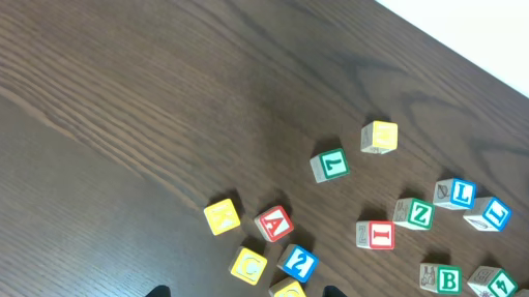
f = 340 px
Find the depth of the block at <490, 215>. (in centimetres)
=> Approximately 39.1 cm.
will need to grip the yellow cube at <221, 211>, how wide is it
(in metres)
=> Probably around 0.031 m.
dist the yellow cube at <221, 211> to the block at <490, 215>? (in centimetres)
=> They're about 31.5 cm apart.
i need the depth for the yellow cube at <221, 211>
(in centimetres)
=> The yellow cube at <221, 211> sits about 35.2 cm away.
